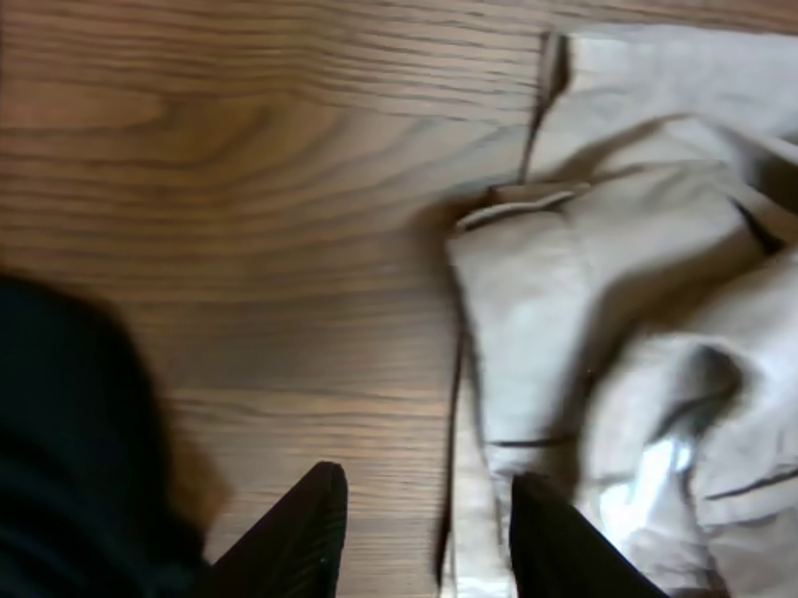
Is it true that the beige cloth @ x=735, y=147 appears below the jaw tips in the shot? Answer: no
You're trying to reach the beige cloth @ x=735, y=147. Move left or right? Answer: right
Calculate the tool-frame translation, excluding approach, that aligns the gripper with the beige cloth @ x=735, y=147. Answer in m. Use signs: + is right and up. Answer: [0.128, 0.031]
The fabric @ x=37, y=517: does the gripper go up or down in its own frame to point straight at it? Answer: down
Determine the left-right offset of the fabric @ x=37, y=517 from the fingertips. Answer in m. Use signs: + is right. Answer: -0.166
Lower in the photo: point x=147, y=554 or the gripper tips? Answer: point x=147, y=554
